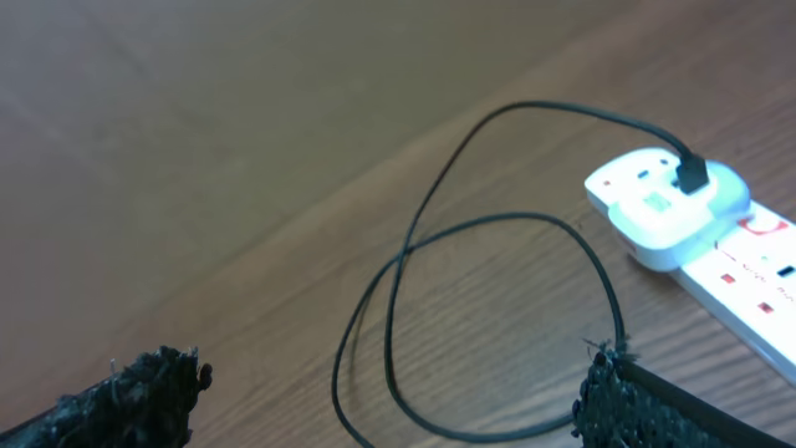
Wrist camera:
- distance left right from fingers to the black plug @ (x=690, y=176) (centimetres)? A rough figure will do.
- right: 17 centimetres
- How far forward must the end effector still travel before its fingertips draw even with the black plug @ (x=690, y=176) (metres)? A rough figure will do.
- approx. 0.15 metres
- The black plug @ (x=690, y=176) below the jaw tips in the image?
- no
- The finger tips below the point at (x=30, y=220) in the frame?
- yes
